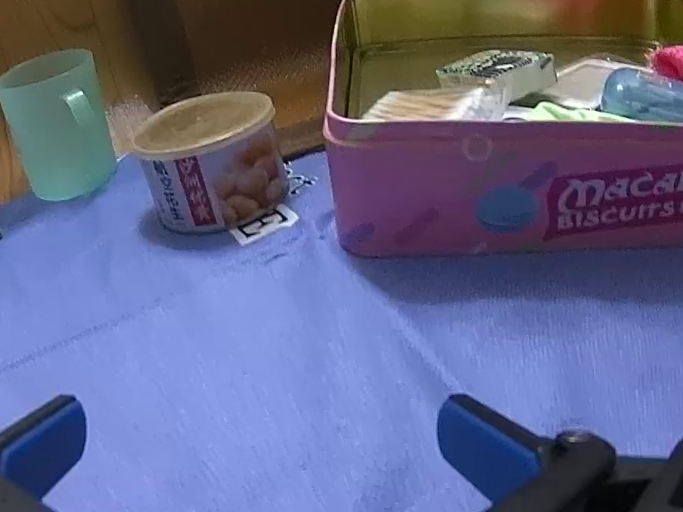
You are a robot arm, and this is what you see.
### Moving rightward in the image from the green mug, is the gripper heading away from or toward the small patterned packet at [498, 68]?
Toward.

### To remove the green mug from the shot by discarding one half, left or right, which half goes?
Left.

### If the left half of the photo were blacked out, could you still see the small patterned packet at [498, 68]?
Yes.

